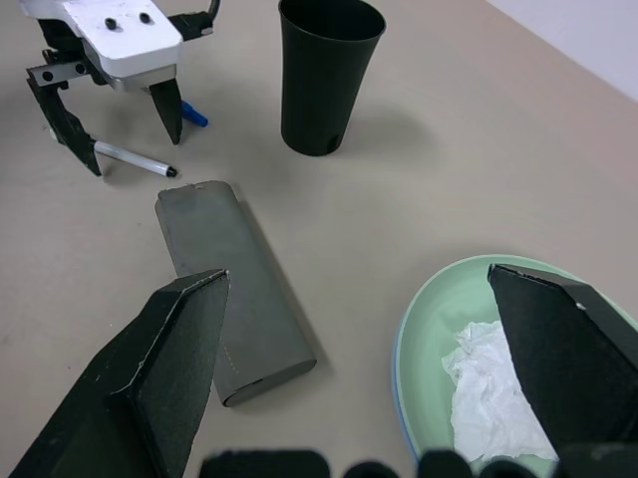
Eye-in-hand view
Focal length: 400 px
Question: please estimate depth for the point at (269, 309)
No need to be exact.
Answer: 0.25 m.

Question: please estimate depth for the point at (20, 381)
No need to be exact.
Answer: 0.22 m.

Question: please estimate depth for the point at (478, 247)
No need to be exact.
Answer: 0.34 m.

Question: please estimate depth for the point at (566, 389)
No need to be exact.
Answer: 0.07 m.

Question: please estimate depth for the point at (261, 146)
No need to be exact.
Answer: 0.37 m.

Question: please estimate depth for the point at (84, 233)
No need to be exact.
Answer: 0.29 m.

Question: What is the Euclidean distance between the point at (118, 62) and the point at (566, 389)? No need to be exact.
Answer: 0.24 m.

